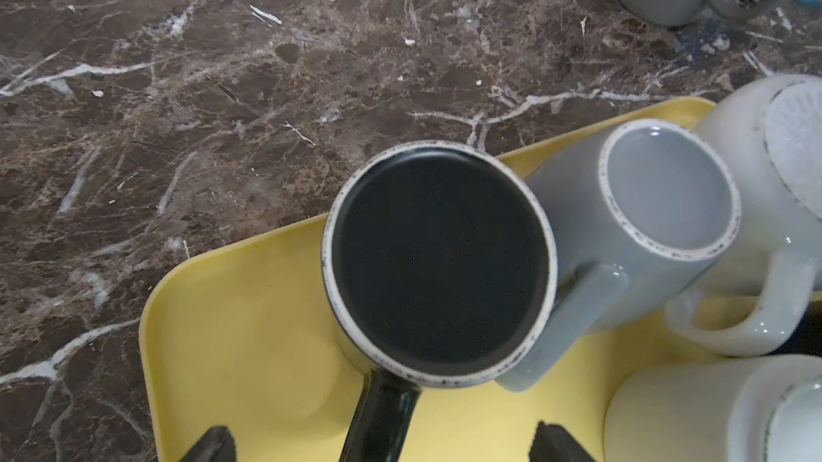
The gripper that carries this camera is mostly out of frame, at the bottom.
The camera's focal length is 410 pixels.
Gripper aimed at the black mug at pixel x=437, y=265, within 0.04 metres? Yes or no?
Yes
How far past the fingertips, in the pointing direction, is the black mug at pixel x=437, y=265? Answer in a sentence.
Projected onto the approach axis, the distance from the fingertips to the black mug at pixel x=437, y=265 comes to 5.3 centimetres.
